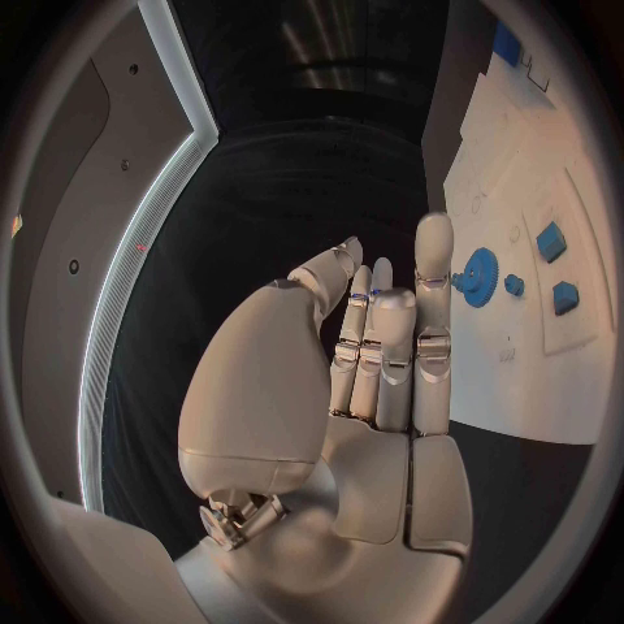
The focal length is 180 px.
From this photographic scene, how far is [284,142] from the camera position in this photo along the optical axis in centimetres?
90.1

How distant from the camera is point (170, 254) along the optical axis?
3.113ft

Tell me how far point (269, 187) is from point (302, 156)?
232mm

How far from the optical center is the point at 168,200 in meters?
1.039

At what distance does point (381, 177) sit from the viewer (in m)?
0.698

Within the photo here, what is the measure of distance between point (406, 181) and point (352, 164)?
0.265 meters

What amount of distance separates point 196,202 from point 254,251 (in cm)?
73.7

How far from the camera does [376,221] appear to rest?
2.160 ft

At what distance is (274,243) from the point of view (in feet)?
2.428

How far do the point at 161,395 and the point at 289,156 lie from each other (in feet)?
4.243

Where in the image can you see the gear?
(479,276)

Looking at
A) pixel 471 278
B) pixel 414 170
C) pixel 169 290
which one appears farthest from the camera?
pixel 169 290

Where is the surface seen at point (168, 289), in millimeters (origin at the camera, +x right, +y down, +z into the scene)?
(-911, -115, 876)

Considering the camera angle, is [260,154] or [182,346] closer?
[182,346]

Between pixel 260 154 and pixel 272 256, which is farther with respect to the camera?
pixel 260 154

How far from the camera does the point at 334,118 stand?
2.798 ft

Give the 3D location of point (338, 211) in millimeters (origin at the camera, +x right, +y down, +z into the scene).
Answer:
(102, -346, 705)

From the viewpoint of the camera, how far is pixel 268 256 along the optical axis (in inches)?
28.83
